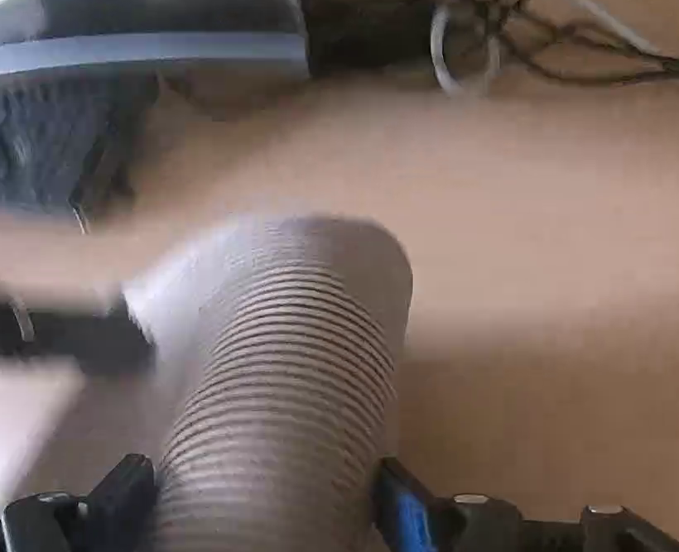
camera to the striped garment @ column 294, row 361 distance pls
(1) 268 millimetres
(2) 130 millimetres
(3) 551 millimetres
Answer: 2
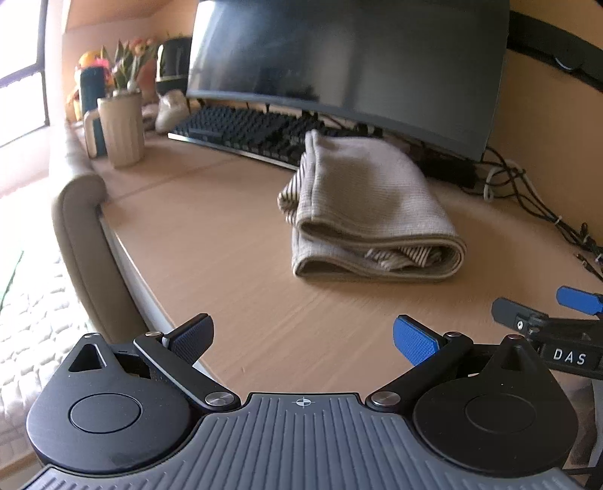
camera to the desk @ column 211, row 241 distance pls
(1) 112 millimetres
(2) 297 millimetres
(3) 69 millimetres
(4) 182 millimetres
Answer: 2
